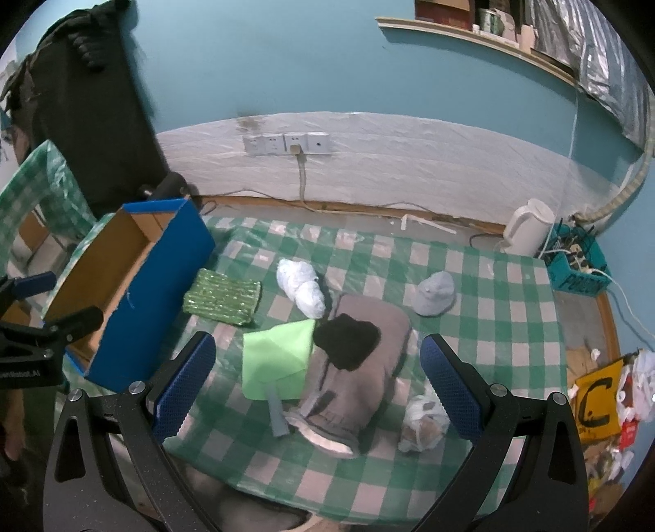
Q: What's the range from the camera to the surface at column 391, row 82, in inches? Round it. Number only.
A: 23
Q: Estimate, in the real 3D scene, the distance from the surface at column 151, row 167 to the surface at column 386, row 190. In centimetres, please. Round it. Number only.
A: 108
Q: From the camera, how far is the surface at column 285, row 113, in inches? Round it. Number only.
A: 30
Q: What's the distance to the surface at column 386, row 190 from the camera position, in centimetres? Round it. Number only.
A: 91
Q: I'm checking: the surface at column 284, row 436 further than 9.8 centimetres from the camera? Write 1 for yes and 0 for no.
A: 1
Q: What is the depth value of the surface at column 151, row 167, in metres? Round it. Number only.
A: 0.96
